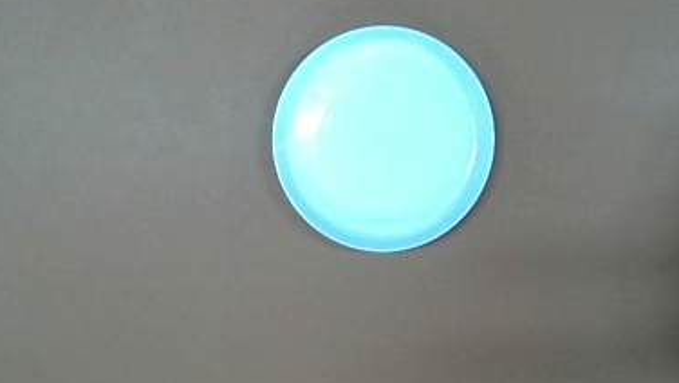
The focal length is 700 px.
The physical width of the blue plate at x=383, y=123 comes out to 0.18 m.
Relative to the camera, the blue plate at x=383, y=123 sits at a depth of 0.59 m.
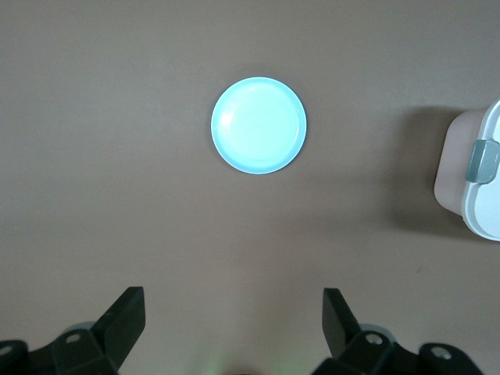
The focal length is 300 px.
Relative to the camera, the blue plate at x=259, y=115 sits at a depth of 0.59 m.
